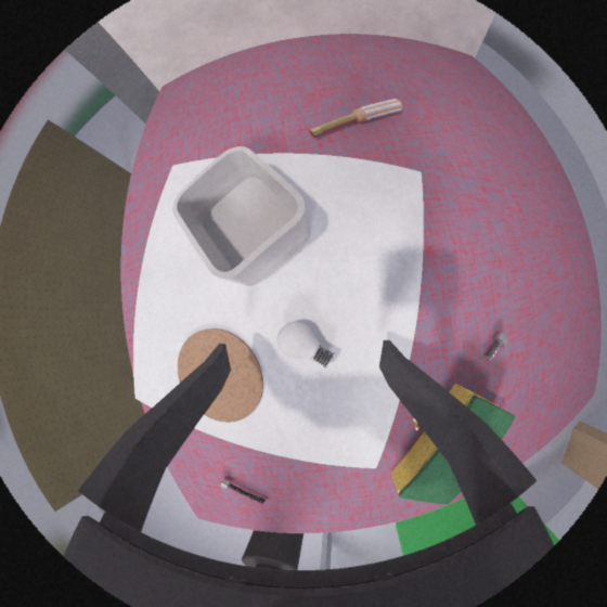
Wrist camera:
**Straight-line distance, gripper fingertips to the bolt located at (240, 490)? Roughly is fine.**
18 cm

**Tell the distance of the fingers tips to the coaster located at (241, 379). Roughly is fine.**
7 cm

**The screwdriver located at (360, 115) within 20 cm of the fingers' ends?**
no

**I'm teleoperating. How do I nudge the gripper in its own frame to get to the sponge located at (430, 467)? Roughly is fine.**
right by 10 cm, down by 9 cm, back by 5 cm

**In which direction and by how much should the end effector translate sideways to align with the bolt located at (498, 343)? Roughly is fine.**
right by 18 cm

**Is the tray located at (242, 217) rightward of where the gripper currently is?**
no

**how much the gripper must go left-right, up-down and front-back for touching point (511, 289)? Roughly is fine.**
right by 21 cm, up by 4 cm, forward by 2 cm

